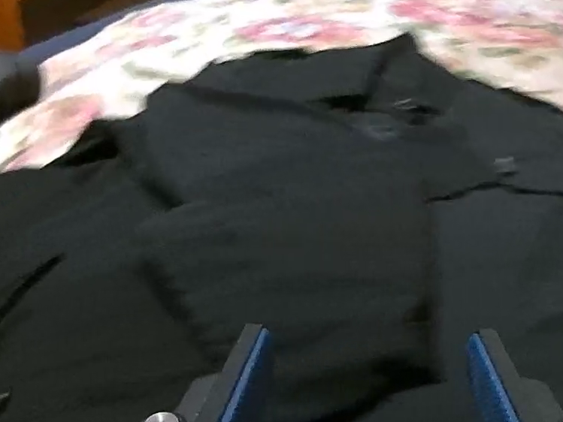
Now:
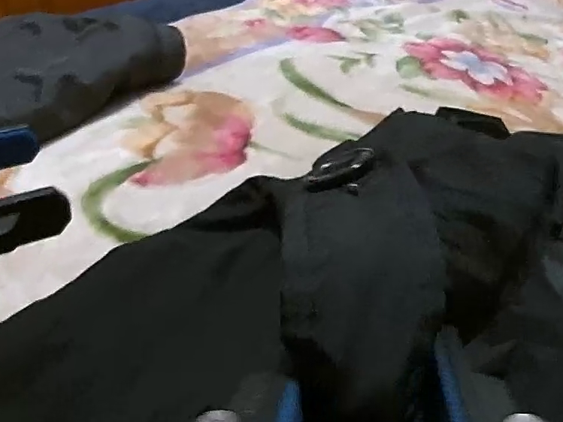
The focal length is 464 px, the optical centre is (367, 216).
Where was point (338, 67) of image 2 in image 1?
[171, 55]
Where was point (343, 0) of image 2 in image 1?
[179, 15]
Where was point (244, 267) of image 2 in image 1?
[91, 176]
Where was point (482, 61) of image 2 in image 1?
[301, 24]
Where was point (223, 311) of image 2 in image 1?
[73, 201]
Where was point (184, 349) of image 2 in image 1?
[42, 224]
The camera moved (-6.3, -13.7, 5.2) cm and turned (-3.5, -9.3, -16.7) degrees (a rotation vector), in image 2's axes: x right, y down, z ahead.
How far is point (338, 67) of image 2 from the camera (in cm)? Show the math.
Same point in image 1: (171, 55)
Lens distortion: too large to triangulate
Estimated depth ≈ 55.2 cm
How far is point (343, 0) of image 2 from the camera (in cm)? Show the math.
Same point in image 1: (179, 15)
Lens distortion: too large to triangulate
Estimated depth ≈ 78.6 cm
